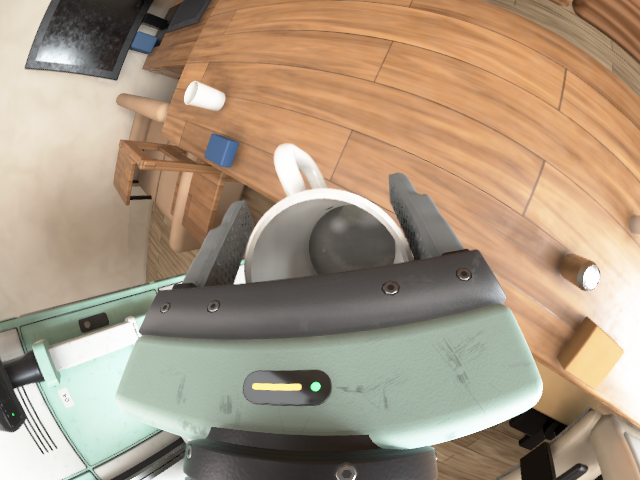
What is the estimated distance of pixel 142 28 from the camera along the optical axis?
121.9 centimetres

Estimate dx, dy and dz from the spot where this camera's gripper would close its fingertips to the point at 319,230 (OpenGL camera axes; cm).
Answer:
(0.1, -1.8, -4.0)

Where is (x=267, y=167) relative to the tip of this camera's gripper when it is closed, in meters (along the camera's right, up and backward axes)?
(-0.152, 0.186, -0.530)

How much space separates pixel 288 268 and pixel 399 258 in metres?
0.070

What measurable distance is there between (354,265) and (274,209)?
99mm

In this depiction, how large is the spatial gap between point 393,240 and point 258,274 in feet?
0.339

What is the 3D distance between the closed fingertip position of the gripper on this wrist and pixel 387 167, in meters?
0.429

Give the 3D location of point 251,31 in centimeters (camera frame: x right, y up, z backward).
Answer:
(-25.7, 78.3, -65.6)

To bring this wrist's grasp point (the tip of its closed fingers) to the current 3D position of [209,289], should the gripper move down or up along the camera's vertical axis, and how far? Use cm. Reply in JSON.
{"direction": "down", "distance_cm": 4.1}

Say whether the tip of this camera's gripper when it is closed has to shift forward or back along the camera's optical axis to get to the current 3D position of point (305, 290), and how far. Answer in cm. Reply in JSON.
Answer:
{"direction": "back", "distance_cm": 8.6}

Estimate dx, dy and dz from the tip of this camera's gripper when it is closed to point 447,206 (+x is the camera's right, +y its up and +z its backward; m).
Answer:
(0.277, 0.047, -0.324)

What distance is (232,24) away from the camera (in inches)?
27.44

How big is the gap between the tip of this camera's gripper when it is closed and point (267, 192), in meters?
0.572

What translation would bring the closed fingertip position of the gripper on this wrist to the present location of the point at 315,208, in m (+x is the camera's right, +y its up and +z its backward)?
(-0.001, -0.007, 0.006)

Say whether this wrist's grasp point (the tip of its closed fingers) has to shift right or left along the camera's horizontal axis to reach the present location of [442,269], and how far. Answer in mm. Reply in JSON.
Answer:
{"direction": "right", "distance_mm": 35}

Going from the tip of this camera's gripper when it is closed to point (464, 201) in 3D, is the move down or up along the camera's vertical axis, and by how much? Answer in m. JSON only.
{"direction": "up", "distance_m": 0.057}

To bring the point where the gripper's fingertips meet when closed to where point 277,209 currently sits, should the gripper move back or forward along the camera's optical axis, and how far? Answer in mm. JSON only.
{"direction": "back", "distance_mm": 45}

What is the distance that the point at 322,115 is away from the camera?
22.86 inches

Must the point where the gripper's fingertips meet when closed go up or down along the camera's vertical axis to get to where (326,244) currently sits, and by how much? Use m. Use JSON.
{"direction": "down", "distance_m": 0.029}

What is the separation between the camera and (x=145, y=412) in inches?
1.55
